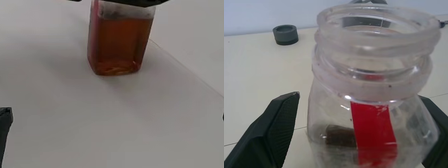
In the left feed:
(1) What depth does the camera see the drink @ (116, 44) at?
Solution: 30.8 centimetres.
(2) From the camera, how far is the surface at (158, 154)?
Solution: 25.2 centimetres.
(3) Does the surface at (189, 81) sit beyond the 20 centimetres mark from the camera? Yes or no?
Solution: Yes.
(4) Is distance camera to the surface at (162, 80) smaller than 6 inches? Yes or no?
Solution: No.
